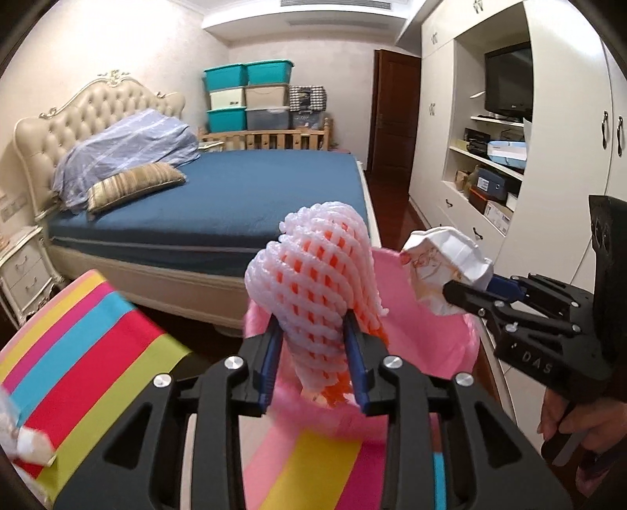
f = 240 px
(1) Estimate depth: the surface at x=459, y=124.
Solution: 55.8 inches.
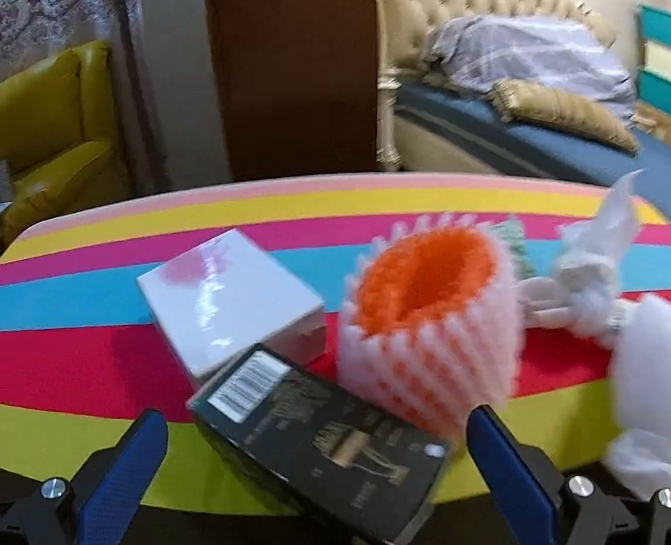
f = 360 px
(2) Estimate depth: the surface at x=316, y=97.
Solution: 22.0 inches.
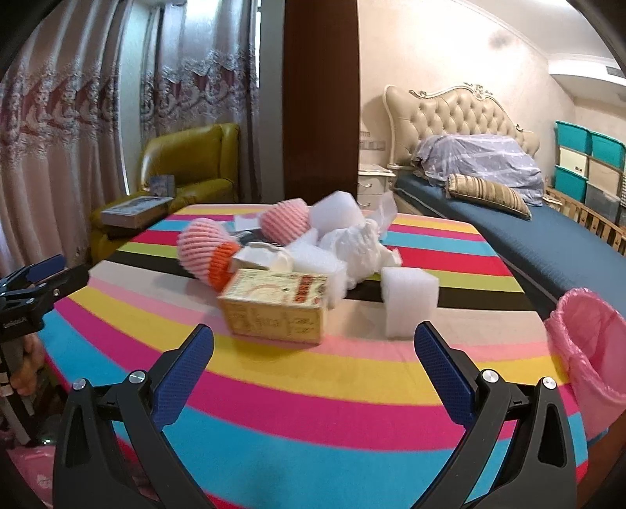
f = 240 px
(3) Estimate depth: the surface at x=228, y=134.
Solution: 58.7 inches.
